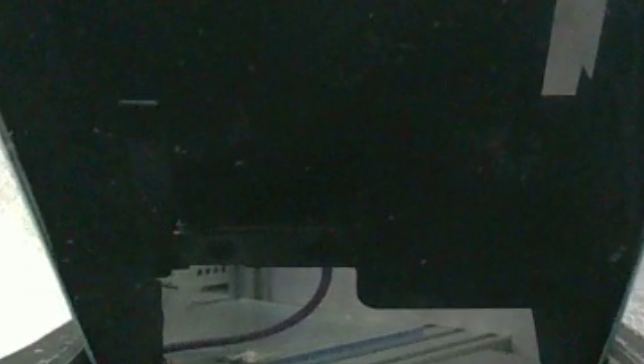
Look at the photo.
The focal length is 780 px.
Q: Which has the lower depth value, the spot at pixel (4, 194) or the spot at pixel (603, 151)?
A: The spot at pixel (603, 151), it seems.
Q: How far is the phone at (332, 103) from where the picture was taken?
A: Roughly 7 centimeters.
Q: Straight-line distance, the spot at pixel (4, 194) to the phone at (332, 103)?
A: Around 15 centimeters.
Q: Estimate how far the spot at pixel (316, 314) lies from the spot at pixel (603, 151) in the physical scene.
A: I'd say 4 centimeters.
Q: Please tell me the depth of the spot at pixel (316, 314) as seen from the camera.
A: It's roughly 9 centimeters from the lens.
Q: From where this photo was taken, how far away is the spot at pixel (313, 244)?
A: 9 centimeters from the camera.
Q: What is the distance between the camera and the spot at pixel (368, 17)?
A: 7 centimeters from the camera.
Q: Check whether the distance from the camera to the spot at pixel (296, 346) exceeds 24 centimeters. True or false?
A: false
